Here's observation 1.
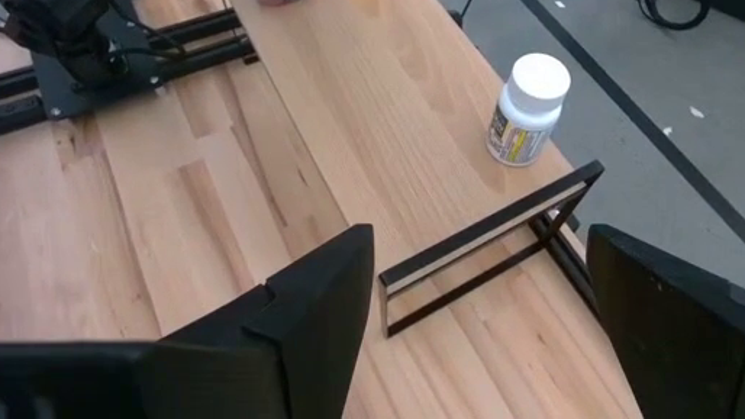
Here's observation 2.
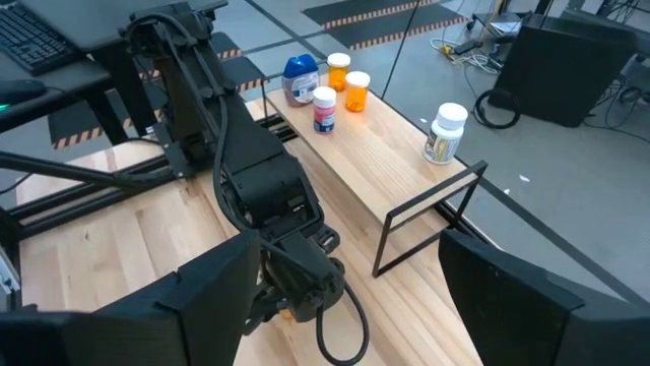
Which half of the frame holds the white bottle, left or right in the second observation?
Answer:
right
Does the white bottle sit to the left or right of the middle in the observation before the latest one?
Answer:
right
